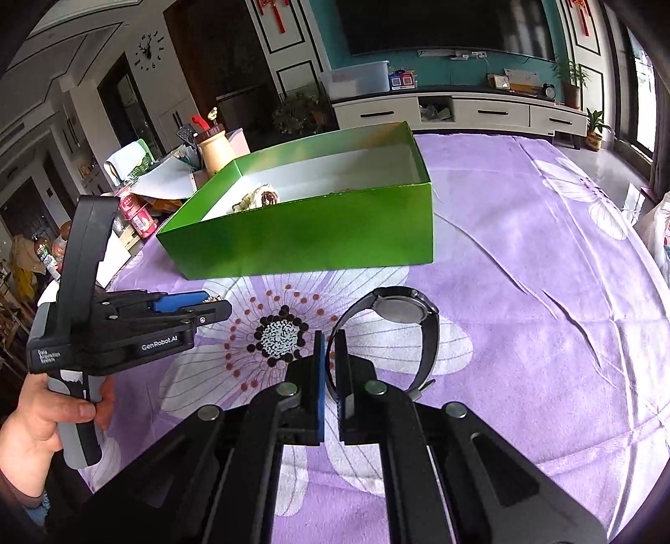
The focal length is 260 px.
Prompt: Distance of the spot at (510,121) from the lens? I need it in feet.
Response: 4.1

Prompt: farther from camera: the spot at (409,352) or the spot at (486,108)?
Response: spot at (486,108)

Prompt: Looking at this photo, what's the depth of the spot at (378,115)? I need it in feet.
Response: 5.0

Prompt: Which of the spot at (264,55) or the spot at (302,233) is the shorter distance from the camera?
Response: spot at (302,233)

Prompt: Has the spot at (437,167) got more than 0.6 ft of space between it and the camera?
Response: yes

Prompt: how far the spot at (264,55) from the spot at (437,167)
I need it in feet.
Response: 7.3

